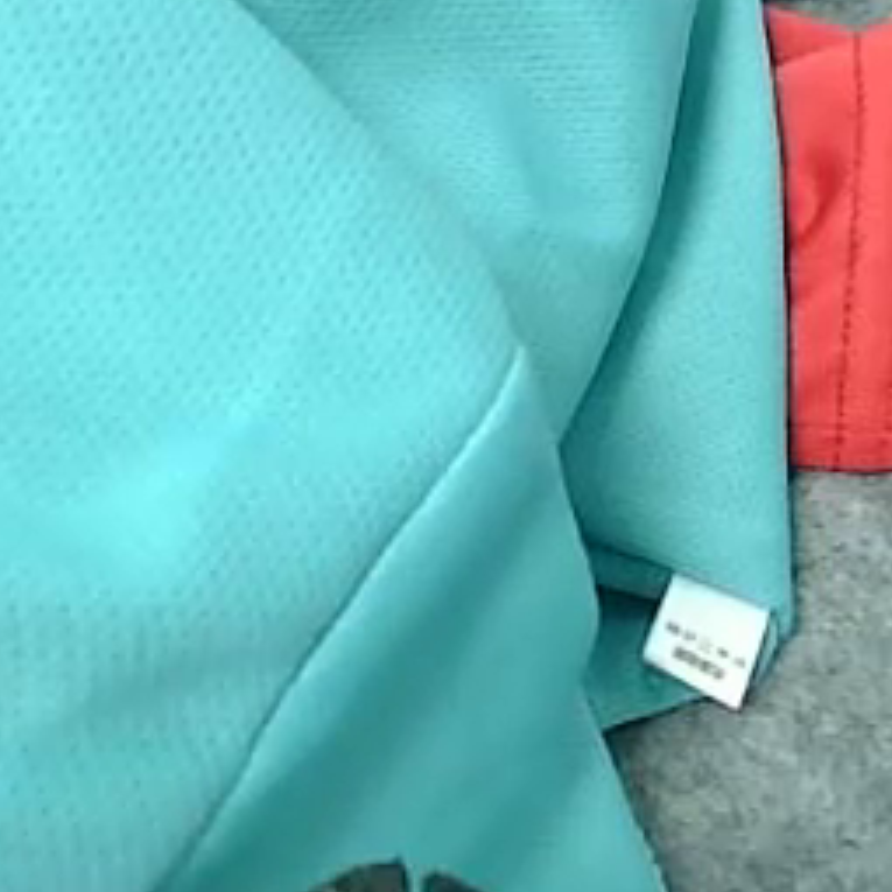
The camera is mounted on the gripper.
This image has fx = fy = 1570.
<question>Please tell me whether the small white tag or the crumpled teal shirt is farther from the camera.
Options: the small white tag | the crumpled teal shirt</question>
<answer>the small white tag</answer>
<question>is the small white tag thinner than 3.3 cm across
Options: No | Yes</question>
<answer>Yes</answer>
